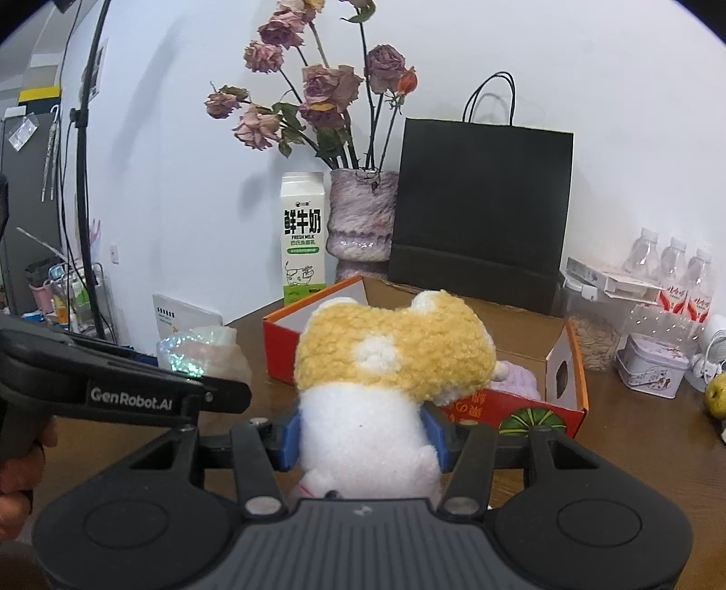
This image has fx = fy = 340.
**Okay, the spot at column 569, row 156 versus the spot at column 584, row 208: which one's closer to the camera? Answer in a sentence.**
The nearer to the camera, of the spot at column 569, row 156 and the spot at column 584, row 208, is the spot at column 569, row 156.

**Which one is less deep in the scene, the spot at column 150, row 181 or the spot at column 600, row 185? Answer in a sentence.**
Comparing the spot at column 150, row 181 and the spot at column 600, row 185, the smaller distance from the camera belongs to the spot at column 600, row 185.

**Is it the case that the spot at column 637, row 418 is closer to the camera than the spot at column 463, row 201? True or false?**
true

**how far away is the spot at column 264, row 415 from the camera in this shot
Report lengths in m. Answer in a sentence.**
The spot at column 264, row 415 sits 0.311 meters from the camera.

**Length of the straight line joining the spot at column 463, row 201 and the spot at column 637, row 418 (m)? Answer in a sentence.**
The direct distance between the spot at column 463, row 201 and the spot at column 637, row 418 works out to 0.370 meters.

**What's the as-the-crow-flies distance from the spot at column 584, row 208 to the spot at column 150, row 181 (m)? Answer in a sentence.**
The estimated distance from the spot at column 150, row 181 to the spot at column 584, row 208 is 1.209 meters.

